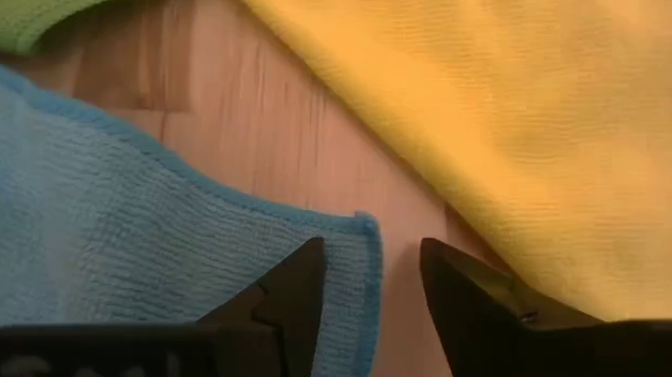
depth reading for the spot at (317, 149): 0.12 meters
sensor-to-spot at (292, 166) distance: 0.11 meters
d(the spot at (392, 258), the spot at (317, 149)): 0.04 meters
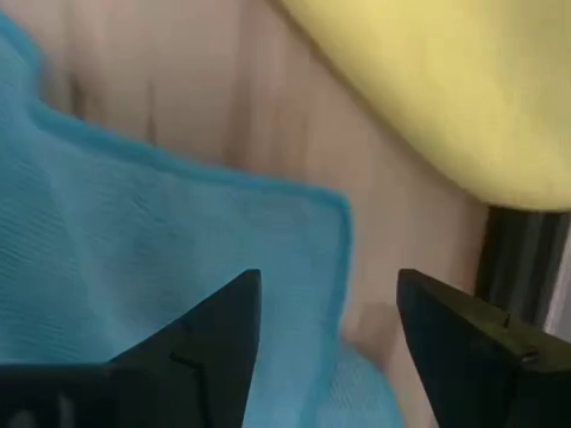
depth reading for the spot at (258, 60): 0.12 meters
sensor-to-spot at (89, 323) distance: 0.13 meters
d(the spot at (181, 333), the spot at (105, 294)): 0.08 meters
